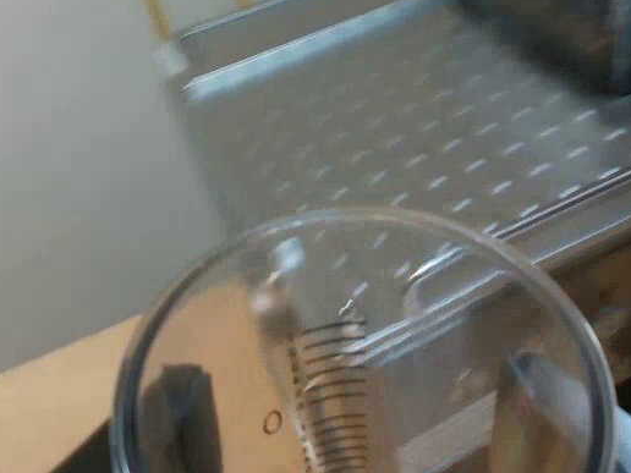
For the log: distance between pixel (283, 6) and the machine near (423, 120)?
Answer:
Approx. 0.152 m
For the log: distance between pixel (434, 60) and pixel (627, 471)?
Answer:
Approx. 0.295 m
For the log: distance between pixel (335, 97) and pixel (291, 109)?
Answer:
Approx. 0.021 m
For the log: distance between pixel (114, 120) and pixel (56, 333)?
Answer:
Approx. 0.382 m
